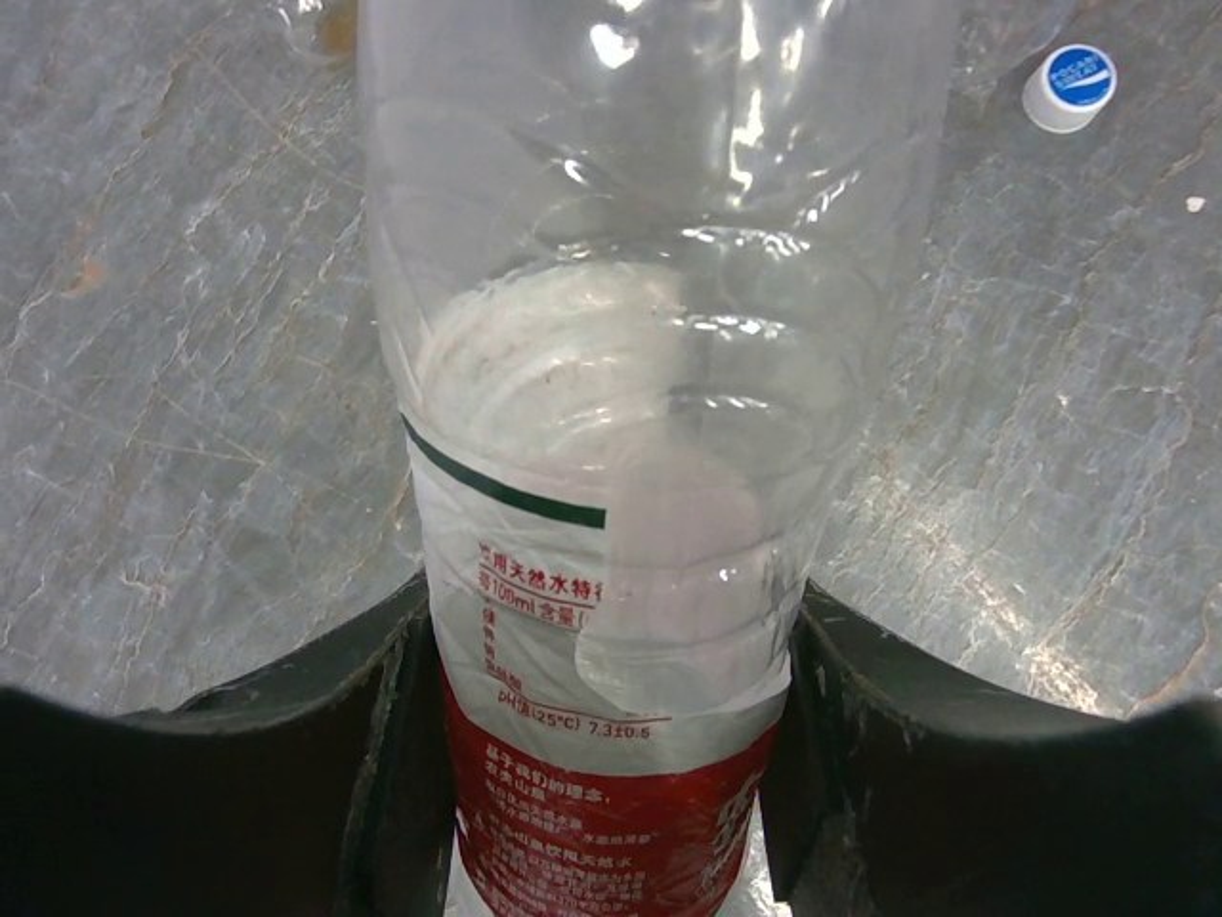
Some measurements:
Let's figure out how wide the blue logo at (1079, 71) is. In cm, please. 2.4 centimeters
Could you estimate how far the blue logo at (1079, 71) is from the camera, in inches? 11.6 inches
